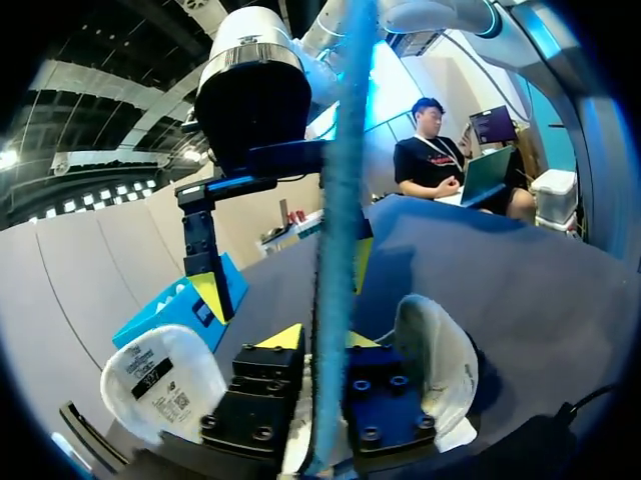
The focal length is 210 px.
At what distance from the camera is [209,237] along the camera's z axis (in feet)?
0.423

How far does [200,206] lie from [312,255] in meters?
0.534

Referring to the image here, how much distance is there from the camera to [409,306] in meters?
0.094

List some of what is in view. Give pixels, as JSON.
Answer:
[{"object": "thin blue insole", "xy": [340, 200]}]

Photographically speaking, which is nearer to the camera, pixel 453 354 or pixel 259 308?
pixel 453 354

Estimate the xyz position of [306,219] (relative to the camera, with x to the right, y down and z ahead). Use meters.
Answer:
(-0.099, -0.215, 1.789)

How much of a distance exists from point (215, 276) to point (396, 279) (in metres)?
0.283

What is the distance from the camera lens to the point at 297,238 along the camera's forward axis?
5.939 feet

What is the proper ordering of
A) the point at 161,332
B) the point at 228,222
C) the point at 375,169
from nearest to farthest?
the point at 161,332, the point at 375,169, the point at 228,222

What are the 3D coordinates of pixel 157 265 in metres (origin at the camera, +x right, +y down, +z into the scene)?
(-1.742, 0.224, 1.807)

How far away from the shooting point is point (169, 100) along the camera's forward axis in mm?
3602

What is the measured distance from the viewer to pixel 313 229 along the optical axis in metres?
1.745

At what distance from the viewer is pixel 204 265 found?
12.2 cm

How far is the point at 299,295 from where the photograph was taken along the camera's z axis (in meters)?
0.443

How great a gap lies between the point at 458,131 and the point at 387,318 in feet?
7.987

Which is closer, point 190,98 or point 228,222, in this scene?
point 228,222

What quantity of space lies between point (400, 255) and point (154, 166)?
26.587ft

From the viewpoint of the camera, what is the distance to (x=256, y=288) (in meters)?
0.617
